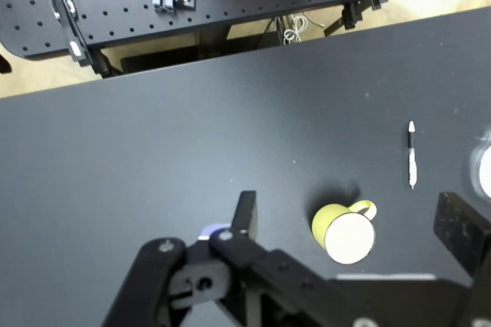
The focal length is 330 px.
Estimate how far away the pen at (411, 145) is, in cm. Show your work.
Real size ≈ 14.1 cm
Endpoints: (411, 121), (413, 188)
Size in the image = √((413 − 411)² + (188 − 121)²) = 67 px
Depth = focal length × real size / size in the image = 330 × 14.1 / 67 = 69.4 cm
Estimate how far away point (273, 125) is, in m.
0.605
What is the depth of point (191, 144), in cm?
57.2
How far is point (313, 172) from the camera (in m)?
0.637
